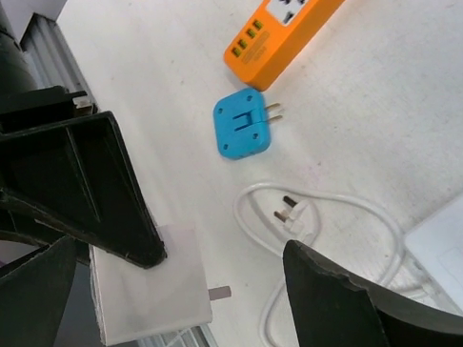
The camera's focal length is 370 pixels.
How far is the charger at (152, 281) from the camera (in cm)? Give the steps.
True size ~ 5.7 cm
Edges: (92, 296), (204, 270)
Size in pixels = sqrt((204 - 92)**2 + (296 - 270)**2) = 115 px
Depth = focal length * true size / size in pixels = 370 * 5.7 / 115 = 18.3 cm
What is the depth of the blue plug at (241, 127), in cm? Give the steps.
True size ~ 6.7 cm
Edges: (237, 92), (246, 156)
Size in pixels = sqrt((246 - 237)**2 + (156 - 92)**2) = 65 px
Depth = focal length * true size / size in pixels = 370 * 6.7 / 65 = 38.1 cm
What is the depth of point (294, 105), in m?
0.36
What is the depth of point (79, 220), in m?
0.18
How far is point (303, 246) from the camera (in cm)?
13.5
